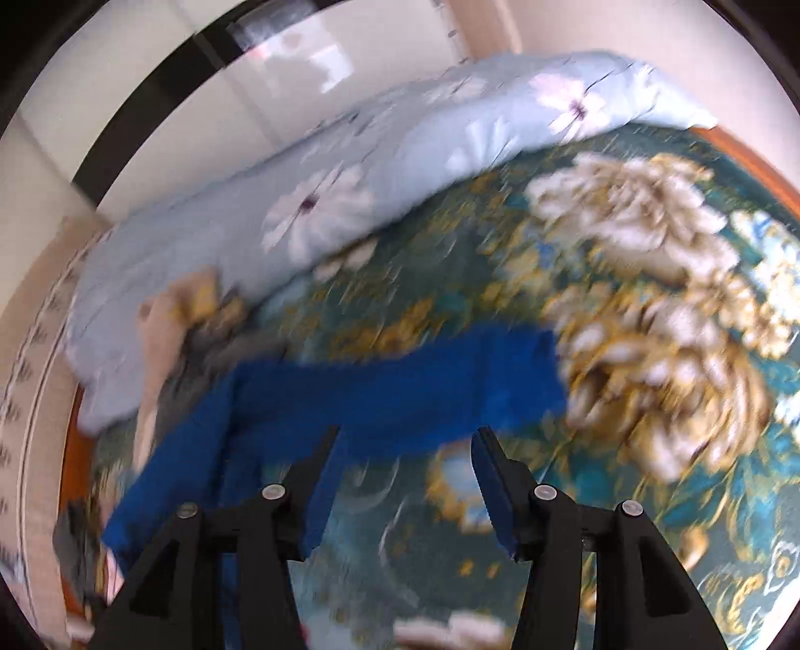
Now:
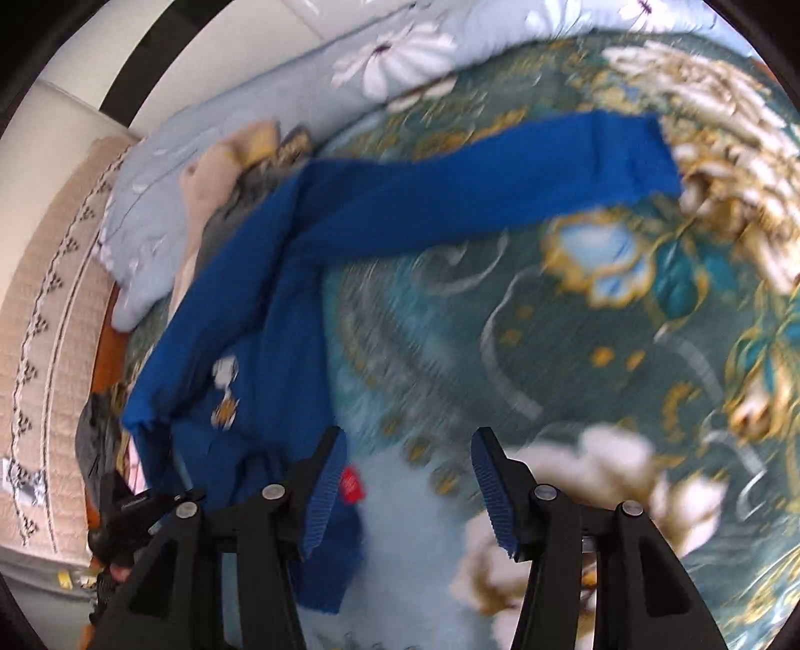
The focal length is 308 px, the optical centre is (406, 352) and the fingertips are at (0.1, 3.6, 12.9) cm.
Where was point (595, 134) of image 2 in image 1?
[483, 358]
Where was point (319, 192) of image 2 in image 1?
[253, 390]
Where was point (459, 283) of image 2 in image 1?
[361, 502]
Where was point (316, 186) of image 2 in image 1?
[250, 383]
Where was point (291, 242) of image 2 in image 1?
[232, 440]
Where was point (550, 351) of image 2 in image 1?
[427, 560]
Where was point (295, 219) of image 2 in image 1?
[234, 413]
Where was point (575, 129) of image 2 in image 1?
[465, 352]
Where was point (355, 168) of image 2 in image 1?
[281, 371]
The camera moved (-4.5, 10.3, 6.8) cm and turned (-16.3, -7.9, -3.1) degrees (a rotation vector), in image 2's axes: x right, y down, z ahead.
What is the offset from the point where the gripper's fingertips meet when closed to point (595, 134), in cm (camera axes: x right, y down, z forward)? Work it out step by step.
Match in image 1: (483, 358)
Lens distortion: too large to triangulate
Estimated depth ≈ 15.0 cm
Right of the camera ≈ 13.9 cm
Down from the camera ≈ -16.0 cm
From the fingertips = (right, down, depth) - fingertips = (13.9, -16.0, 15.0) - (0.1, 3.6, 12.9) = (13.8, -19.6, 2.1) cm
Is that point where the fingertips would close? no
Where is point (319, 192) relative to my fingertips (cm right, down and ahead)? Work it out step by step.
Match in image 1: (253, 390)
Lens distortion: too large to triangulate
Estimated depth ≈ 27.1 cm
Right of the camera ≈ -8.8 cm
Down from the camera ≈ -16.1 cm
From the fingertips = (right, down, depth) - fingertips = (-8.8, -16.1, 27.1) - (0.1, 3.6, 12.9) = (-8.9, -19.7, 14.2) cm
Is that point where the fingertips would close? no
